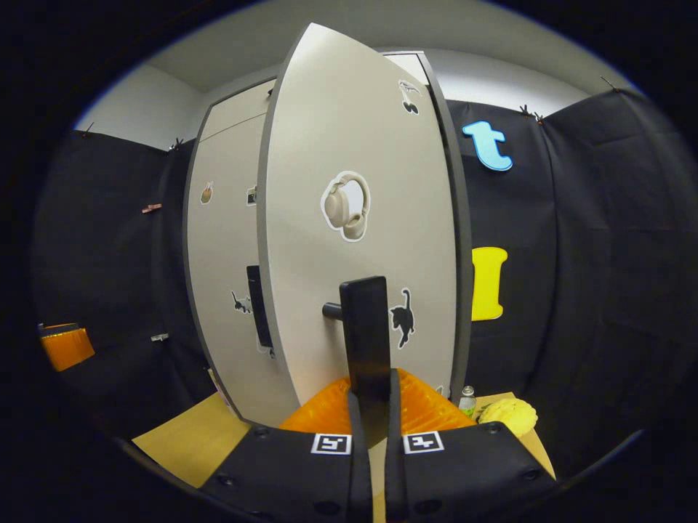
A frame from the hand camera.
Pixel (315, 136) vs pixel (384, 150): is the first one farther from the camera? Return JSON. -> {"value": false}
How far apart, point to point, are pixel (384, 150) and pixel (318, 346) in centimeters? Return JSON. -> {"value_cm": 16.5}
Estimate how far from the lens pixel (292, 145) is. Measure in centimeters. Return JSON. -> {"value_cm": 12.2}
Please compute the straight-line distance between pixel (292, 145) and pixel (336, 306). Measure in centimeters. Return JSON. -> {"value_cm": 11.2}
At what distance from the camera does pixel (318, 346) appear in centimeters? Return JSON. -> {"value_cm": 12.9}
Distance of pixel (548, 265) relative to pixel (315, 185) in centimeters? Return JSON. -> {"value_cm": 88.9}
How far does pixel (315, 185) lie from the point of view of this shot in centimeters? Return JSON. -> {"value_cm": 13.2}
